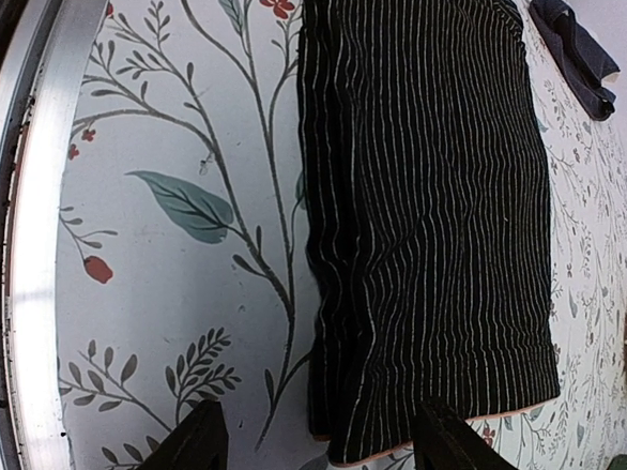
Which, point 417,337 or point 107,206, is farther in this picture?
point 417,337

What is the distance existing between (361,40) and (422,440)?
0.148 meters

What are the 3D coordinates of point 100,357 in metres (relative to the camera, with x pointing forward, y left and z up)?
(0.083, 0.057, -0.033)

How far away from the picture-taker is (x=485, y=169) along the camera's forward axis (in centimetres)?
16.8

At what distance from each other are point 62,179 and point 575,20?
476 mm

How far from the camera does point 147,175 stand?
0.097 m

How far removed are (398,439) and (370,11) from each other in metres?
0.175

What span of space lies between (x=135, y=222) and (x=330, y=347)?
6.9 cm

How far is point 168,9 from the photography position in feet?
0.343

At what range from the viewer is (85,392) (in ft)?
0.259

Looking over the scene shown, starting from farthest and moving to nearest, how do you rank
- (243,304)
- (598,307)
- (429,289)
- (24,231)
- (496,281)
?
1. (598,307)
2. (496,281)
3. (429,289)
4. (243,304)
5. (24,231)

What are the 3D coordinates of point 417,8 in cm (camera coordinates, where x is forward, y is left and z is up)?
(16.1, -5.5, 11.9)

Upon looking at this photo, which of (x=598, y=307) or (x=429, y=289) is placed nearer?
(x=429, y=289)

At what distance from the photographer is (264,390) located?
10.5 centimetres

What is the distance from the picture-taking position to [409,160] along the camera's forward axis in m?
0.139

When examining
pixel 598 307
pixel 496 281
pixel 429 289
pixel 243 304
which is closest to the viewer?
pixel 243 304

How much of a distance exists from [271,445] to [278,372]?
0.025 metres

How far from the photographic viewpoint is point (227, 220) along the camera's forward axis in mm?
108

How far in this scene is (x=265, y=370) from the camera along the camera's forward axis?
0.350 feet

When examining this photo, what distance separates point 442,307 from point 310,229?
0.200 ft

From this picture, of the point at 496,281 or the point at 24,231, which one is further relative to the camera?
the point at 496,281

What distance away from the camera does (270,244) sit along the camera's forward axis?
11.3cm

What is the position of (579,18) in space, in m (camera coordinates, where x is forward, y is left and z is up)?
(0.496, -0.525, 0.425)
